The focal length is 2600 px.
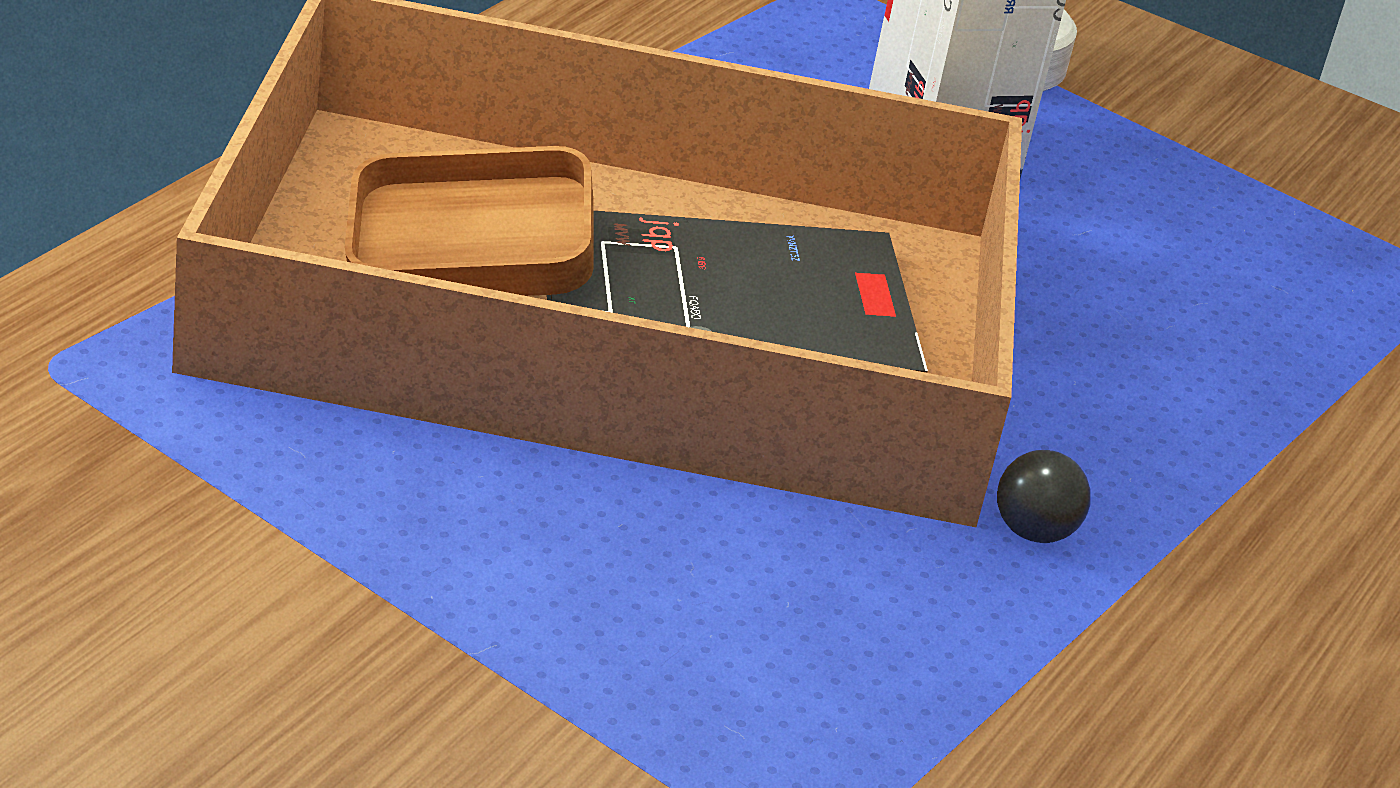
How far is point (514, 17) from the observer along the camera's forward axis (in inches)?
60.57

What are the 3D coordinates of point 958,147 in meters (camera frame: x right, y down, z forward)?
(0.137, -0.131, 1.379)

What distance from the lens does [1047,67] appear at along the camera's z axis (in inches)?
55.65

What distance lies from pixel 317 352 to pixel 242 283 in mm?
47

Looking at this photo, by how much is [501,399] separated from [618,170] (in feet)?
0.82

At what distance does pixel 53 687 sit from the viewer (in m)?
1.03

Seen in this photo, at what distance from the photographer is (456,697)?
3.479ft

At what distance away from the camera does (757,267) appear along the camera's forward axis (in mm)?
1324

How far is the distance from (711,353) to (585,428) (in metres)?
0.07

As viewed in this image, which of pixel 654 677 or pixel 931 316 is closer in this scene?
pixel 654 677

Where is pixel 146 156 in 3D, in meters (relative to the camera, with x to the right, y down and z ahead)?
(-0.556, -0.239, 2.613)

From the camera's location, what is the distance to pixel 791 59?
5.075 ft

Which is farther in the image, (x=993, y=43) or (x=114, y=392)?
(x=993, y=43)

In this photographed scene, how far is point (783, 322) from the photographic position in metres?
1.29

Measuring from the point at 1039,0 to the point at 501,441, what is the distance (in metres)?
0.40

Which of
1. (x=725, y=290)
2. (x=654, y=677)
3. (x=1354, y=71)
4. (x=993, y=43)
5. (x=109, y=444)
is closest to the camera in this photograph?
(x=654, y=677)

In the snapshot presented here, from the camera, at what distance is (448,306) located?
116.9 cm

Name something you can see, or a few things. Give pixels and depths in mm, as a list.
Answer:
- ball [1043, 496]: 1173 mm
